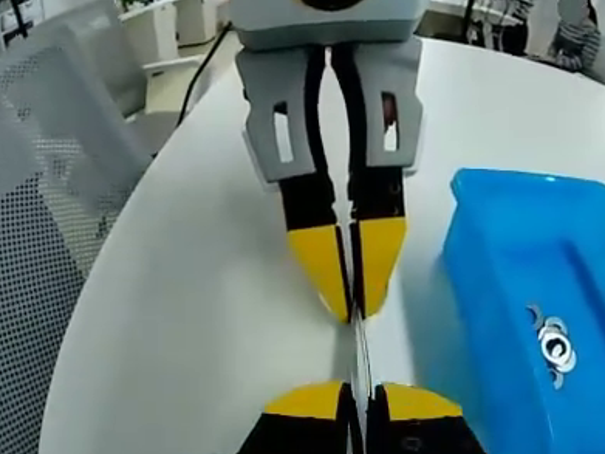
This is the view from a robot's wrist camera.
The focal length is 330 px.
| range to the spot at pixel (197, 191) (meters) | 0.227 |
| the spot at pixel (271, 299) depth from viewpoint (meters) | 0.162 |
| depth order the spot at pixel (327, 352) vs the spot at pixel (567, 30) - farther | spot at pixel (567, 30) |
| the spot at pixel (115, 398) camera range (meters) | 0.124 |
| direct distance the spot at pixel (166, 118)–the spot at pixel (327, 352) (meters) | 0.698 |
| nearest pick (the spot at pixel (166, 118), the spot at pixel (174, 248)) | spot at pixel (174, 248) |
